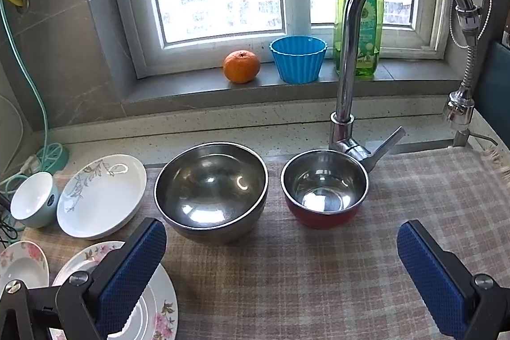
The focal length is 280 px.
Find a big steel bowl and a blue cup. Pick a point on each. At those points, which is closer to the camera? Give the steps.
Big steel bowl: pixel (211, 188), depth ≈ 36.8 cm
Blue cup: pixel (298, 58), depth ≈ 48.8 cm
Depths: 36.8 < 48.8
Answer: big steel bowl
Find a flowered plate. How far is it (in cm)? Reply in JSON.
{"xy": [154, 317], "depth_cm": 24.1}
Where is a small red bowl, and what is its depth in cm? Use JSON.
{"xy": [325, 188], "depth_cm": 37.9}
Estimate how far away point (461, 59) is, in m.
0.54
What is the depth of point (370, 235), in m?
0.34
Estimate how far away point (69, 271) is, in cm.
26.4
